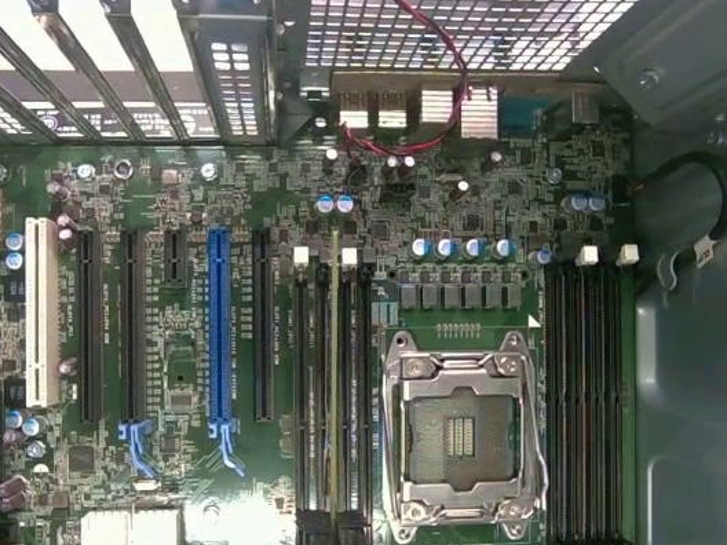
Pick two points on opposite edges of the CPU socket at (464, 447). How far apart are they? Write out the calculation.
True size ≈ 8.4 cm
Endpoints: (461, 352), (467, 522)
Size in the image = √((467 - 461)² + (522 - 352)²) = 170 px
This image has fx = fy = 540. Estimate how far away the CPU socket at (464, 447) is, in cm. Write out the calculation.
Distance = focal length × true size / size in the image = 540 × 8.4 / 170 = 26.7 cm
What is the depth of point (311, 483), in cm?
26.4
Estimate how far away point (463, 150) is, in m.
0.258
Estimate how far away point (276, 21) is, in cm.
16.9
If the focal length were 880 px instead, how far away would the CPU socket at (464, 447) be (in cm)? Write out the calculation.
Distance = focal length × true size / size in the image = 880 × 8.4 / 170 = 43.5 cm
